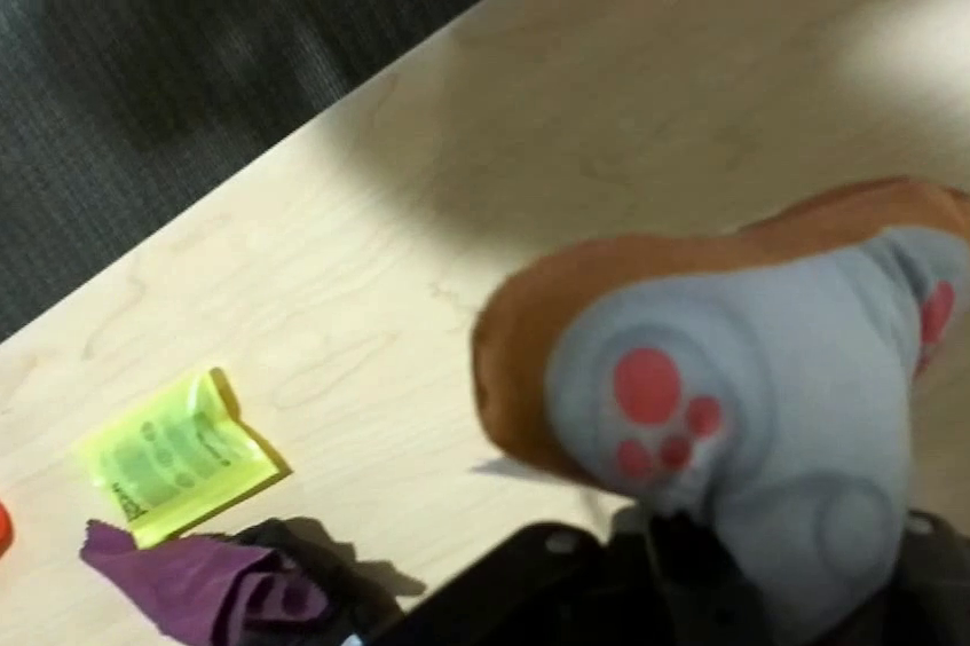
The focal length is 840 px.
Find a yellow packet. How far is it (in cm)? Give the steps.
Location: (174, 459)
Edge pixels: (143, 403), (213, 514)
Size in the image = sqrt((213 - 143)^2 + (514 - 403)^2) = 131 px
True size: about 6.1 cm
Distance = focal length * true size / size in the image = 840 * 6.1 / 131 = 39.1 cm
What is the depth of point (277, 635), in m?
0.355
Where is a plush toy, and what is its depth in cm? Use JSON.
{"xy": [699, 362], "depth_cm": 11.0}
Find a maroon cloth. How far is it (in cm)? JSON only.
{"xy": [205, 585], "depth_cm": 35.2}
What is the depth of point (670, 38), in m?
0.306
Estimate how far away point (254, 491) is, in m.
0.409
